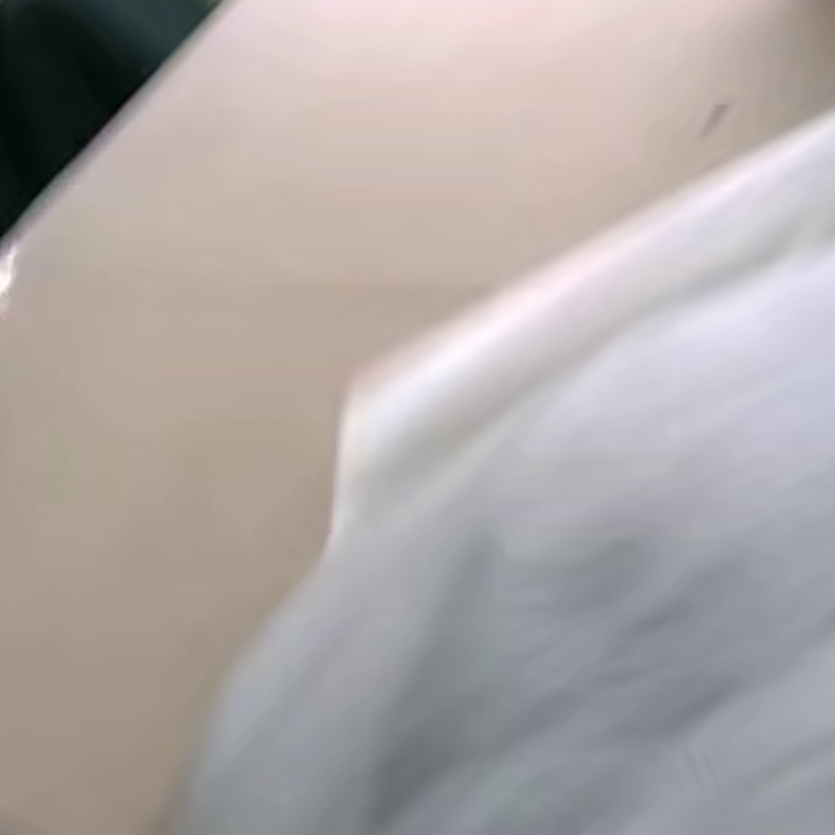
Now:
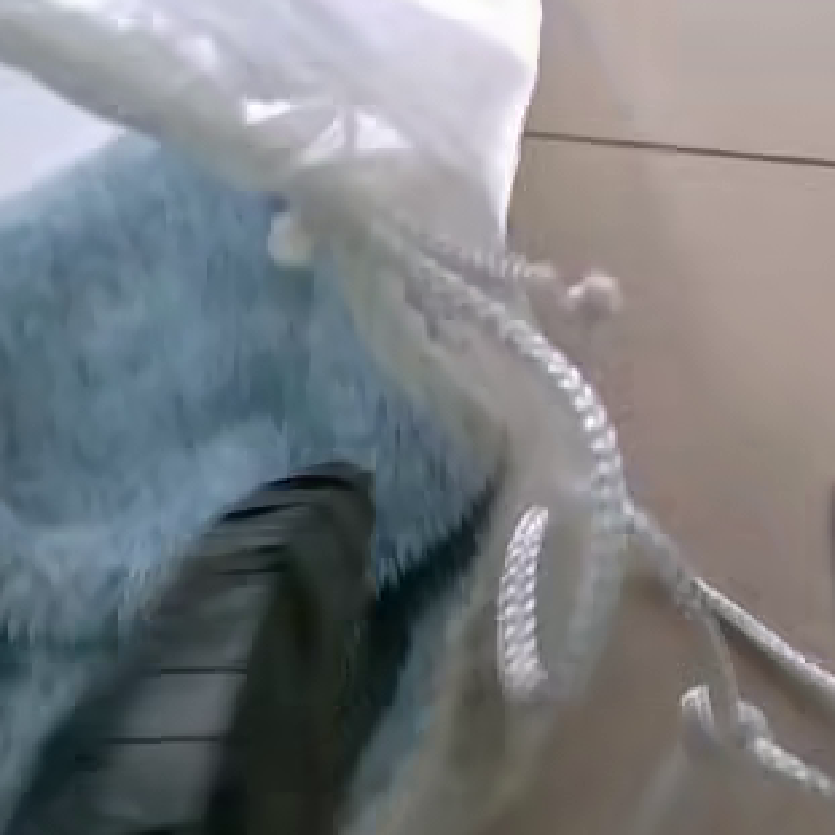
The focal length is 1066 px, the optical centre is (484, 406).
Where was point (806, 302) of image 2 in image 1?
out of view
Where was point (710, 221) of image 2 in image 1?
out of view
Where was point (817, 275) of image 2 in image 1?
out of view
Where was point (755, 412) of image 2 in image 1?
out of view
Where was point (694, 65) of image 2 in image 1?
out of view
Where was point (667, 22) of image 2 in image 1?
out of view
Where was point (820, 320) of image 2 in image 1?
out of view
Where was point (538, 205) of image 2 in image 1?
out of view
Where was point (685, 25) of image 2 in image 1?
out of view
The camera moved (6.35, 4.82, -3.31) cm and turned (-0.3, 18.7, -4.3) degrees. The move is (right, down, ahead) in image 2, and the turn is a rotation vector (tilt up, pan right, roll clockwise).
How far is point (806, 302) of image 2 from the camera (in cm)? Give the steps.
Match in image 1: out of view, so can't triangulate
Depth ≈ 17.3 cm
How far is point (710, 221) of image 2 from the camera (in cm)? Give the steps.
Match in image 1: out of view, so can't triangulate
Depth ≈ 19.0 cm
